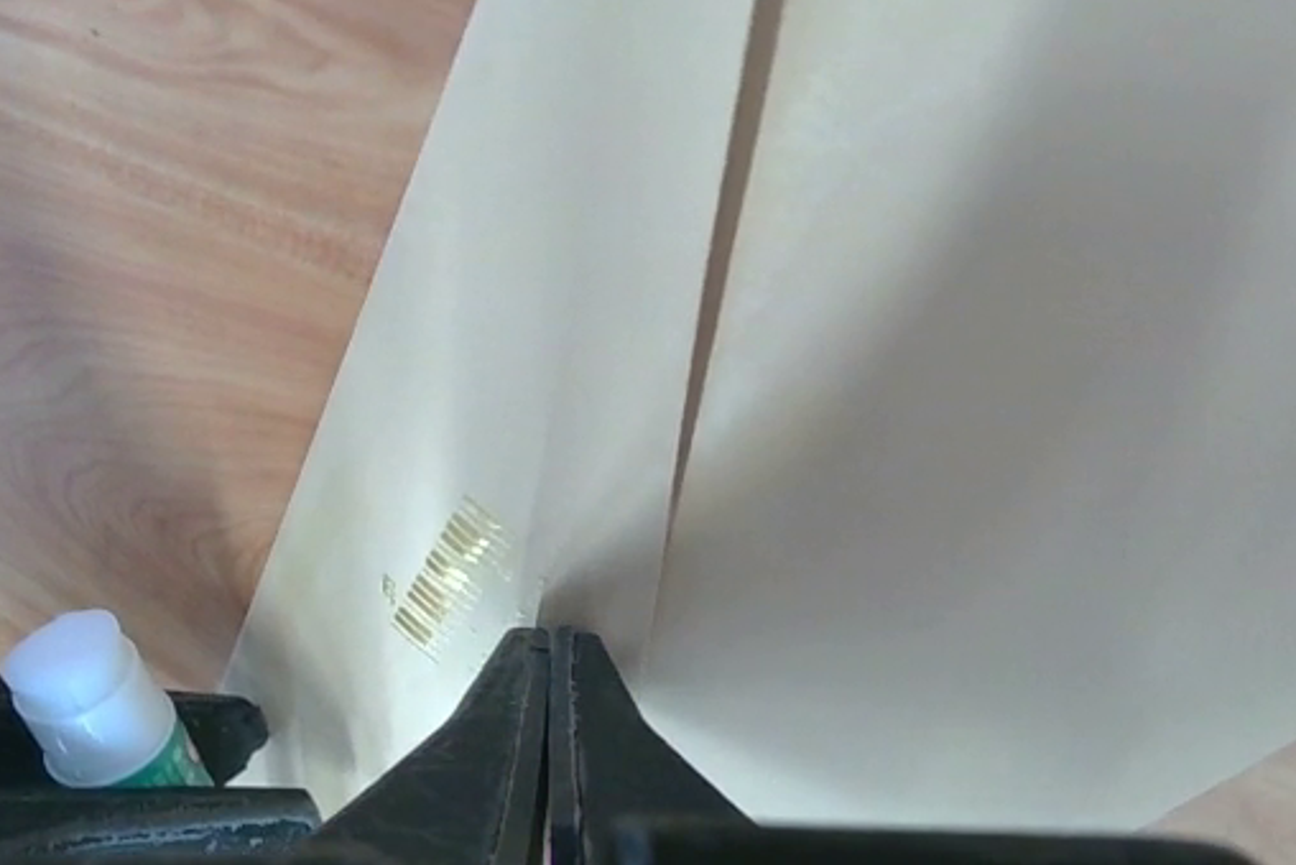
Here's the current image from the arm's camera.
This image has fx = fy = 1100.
The real width of the glue stick near 93,697 is roughly 0.018 m.
Relative to the camera, the envelope near 1113,427 sits at a depth of 0.104 m.
The estimated depth of the glue stick near 93,697 from the camera is 0.151 m.
